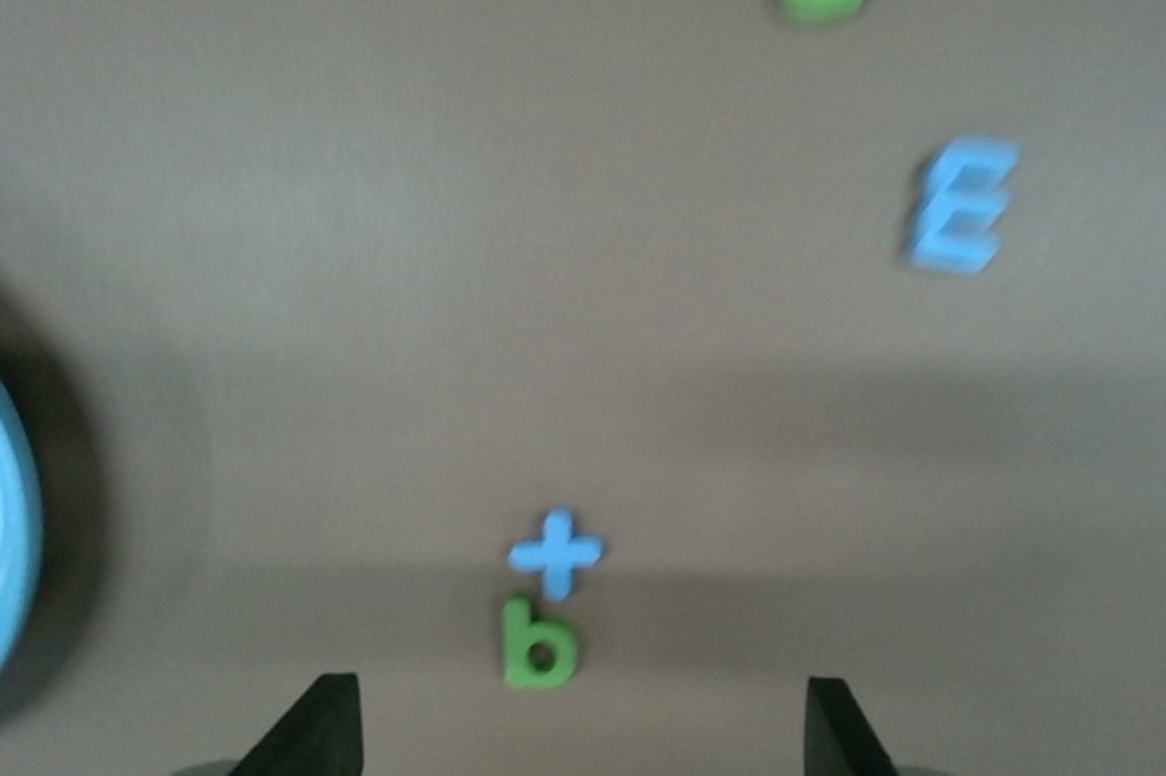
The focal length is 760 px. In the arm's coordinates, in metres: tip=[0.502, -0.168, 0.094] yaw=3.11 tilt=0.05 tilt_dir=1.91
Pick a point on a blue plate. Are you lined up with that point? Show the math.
Blue plate: at (20, 484)
Going straight down, the gripper lands at: (595, 578)
Gap right in the picture ≈ -0.171 m
Gap up in the picture ≈ 0.043 m
Picture right, in the arm's axes = (cos(yaw), sin(yaw)) = (cos(3.11), sin(3.11)) = (-1.000, 0.032)
Picture up, in the arm's axes = (-sin(yaw), cos(yaw)) = (-0.032, -1.000)
Move = gap right × picture right + gap up × picture up = -0.171 × (-1.000, 0.032) + 0.043 × (-0.032, -1.000) = (0.170, -0.048) m
New position = tip + move = (0.502, -0.168) + (0.170, -0.048) = (0.672, -0.216) m
Distance to move = √(0.170² + (-0.048)²) = 0.177 m
Lined up (within 0.02 m)? 0.177 ≥ 0.02, so no
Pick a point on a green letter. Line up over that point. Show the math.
Green letter: at (527, 636)
Going straight down, the gripper lands at: (595, 578)
Gap right in the picture ≈ -0.023 m
Gap up in the picture ≈ -0.018 m
Picture right, in the arm's axes = (cos(yaw), sin(yaw)) = (cos(3.11), sin(3.11)) = (-1.000, 0.032)
Picture up, in the arm's axes = (-sin(yaw), cos(yaw)) = (-0.032, -1.000)
Move = gap right × picture right + gap up × picture up = -0.023 × (-1.000, 0.032) + (-0.018) × (-0.032, -1.000) = (0.024, 0.017) m
New position = tip + move = (0.502, -0.168) + (0.024, 0.017) = (0.526, -0.151) m
Distance to move = √(0.024² + 0.017²) = 0.029 m
Lined up already (within 0.02 m)? 0.029 ≥ 0.02, so no
